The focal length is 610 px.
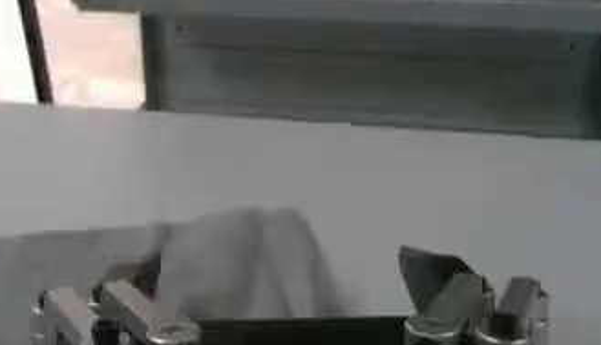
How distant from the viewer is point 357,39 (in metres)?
1.214

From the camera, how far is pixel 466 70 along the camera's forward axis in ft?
3.985

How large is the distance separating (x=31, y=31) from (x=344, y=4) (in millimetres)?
442

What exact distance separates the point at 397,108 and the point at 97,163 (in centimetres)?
101.9

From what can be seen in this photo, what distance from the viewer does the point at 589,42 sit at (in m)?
1.153

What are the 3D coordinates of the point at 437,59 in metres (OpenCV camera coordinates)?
(0.272, -0.226, 1.211)

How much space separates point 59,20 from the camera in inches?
61.39

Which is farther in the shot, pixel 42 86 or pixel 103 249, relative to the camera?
pixel 42 86

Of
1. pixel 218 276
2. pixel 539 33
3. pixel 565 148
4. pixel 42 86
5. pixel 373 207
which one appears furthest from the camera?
pixel 539 33

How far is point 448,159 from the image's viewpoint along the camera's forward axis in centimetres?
32.8

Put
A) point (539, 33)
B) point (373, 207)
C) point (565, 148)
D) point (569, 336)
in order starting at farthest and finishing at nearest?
point (539, 33)
point (565, 148)
point (373, 207)
point (569, 336)

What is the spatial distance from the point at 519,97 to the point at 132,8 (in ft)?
2.561

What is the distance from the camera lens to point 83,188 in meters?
0.295

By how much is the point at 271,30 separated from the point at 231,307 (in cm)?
106.2

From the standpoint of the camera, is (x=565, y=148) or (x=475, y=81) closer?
(x=565, y=148)

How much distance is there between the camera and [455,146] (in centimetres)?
34.1

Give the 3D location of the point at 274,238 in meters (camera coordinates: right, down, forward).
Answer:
(-0.011, 0.028, 0.265)

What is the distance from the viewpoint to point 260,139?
1.124 feet

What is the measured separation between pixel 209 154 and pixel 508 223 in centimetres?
15.5

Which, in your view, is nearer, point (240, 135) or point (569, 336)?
point (569, 336)

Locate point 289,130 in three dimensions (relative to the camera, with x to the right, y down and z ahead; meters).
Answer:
(-0.007, -0.025, 0.353)

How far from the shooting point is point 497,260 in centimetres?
25.6

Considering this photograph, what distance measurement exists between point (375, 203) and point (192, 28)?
1.049m
